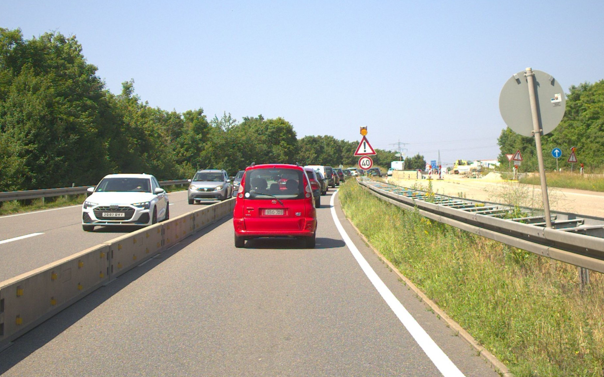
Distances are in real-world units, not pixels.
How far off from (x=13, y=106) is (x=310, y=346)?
4675 cm

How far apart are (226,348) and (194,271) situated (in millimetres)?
7343

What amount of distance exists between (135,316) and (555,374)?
17.2ft

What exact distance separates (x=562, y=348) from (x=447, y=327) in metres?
2.62

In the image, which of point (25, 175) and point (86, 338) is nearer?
point (86, 338)

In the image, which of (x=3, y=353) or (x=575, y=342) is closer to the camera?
(x=575, y=342)

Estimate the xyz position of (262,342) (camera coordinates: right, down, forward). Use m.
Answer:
(-0.35, 1.38, 10.11)

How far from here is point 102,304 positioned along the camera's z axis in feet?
42.0

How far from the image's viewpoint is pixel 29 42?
195ft

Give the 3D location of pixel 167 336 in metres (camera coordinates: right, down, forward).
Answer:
(-1.23, 1.35, 10.33)

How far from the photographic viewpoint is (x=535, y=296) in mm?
10971

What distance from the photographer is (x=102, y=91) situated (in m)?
70.8

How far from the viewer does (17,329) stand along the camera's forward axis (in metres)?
9.64

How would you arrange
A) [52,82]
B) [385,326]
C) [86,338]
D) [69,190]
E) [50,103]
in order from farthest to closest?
[52,82], [50,103], [69,190], [385,326], [86,338]

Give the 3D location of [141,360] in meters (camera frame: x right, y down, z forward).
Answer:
(-1.28, 1.36, 8.97)

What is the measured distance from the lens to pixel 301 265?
723 inches

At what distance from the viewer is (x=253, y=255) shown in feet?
66.1

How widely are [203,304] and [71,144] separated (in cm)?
4381

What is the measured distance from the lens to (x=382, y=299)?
1341 centimetres

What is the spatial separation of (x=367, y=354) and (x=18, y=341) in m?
3.01

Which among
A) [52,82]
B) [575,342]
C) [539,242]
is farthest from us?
[52,82]

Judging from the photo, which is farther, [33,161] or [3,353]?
[33,161]

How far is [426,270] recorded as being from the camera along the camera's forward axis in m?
15.8
